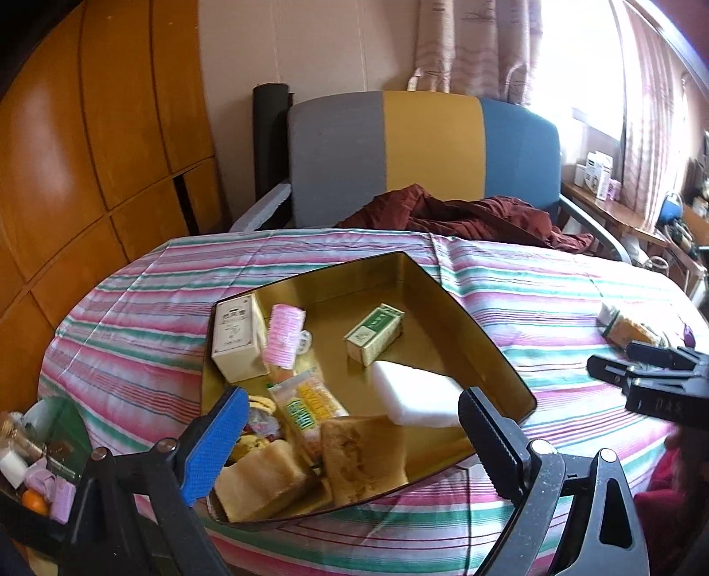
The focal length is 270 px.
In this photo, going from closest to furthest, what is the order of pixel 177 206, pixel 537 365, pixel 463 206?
1. pixel 537 365
2. pixel 463 206
3. pixel 177 206

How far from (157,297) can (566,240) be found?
3.236 feet

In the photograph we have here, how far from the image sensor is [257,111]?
0.892m

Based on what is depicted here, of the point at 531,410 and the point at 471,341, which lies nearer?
the point at 531,410

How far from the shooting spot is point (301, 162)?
3.079 feet

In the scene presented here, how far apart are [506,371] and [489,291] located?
19.0cm

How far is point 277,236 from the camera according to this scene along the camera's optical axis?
1.877 ft

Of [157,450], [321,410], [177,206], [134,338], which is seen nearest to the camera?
[157,450]

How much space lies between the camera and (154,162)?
73.6cm

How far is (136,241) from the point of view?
0.733 metres

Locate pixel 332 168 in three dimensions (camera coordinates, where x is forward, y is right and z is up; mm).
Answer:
(935, -78, 541)

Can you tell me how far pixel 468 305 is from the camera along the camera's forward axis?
37.1cm

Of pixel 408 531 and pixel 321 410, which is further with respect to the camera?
pixel 321 410

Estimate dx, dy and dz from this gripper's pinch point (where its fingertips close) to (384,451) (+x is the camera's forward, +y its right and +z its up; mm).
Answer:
(44, 23, -66)

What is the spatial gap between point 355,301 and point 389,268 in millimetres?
68

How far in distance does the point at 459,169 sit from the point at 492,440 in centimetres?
102.8

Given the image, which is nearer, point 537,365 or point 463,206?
point 537,365

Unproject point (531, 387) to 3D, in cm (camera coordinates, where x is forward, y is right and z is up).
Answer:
(24.6, 19.8, -8.6)

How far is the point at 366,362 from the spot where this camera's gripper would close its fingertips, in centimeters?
16.4

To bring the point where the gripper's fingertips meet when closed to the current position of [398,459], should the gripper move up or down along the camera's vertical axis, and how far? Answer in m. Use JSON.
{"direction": "down", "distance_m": 0.072}

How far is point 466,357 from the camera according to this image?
0.286 metres

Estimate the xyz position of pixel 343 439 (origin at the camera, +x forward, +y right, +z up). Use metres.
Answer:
(0.176, -0.007, -0.091)

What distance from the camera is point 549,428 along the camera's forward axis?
205mm

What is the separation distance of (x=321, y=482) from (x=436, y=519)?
0.103 meters

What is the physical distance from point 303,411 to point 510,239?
23.15 inches

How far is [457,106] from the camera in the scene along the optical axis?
75.2cm

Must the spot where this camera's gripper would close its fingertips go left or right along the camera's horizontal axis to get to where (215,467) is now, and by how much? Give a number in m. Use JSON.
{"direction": "left", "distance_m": 0.048}
